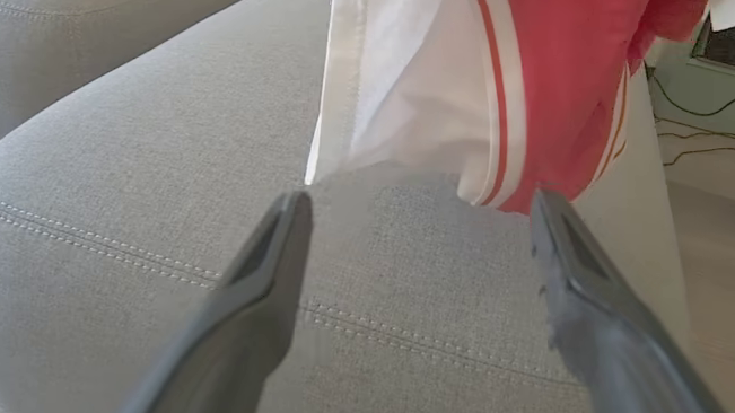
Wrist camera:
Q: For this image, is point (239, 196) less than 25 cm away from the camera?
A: No.
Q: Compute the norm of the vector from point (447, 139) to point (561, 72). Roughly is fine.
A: Around 6 cm.
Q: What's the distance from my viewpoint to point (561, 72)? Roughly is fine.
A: Around 22 cm.
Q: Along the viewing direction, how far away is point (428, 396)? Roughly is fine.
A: Around 34 cm.
